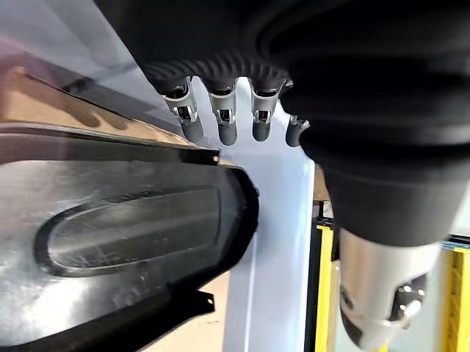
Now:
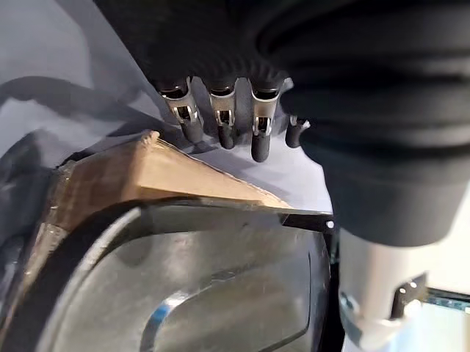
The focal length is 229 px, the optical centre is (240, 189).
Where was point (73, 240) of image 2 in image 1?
out of view
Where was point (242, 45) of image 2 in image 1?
on the gripper
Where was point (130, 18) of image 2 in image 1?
on the gripper
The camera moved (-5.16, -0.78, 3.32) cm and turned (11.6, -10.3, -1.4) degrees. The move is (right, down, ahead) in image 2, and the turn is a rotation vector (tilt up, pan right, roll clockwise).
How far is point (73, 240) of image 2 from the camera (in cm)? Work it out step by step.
Same point in image 1: out of view, so can't triangulate
Depth by eye ≈ 8.7 cm
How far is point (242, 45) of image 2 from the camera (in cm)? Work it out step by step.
Same point in image 1: it moves with the camera, so can't triangulate
Depth by eye ≈ 6.8 cm
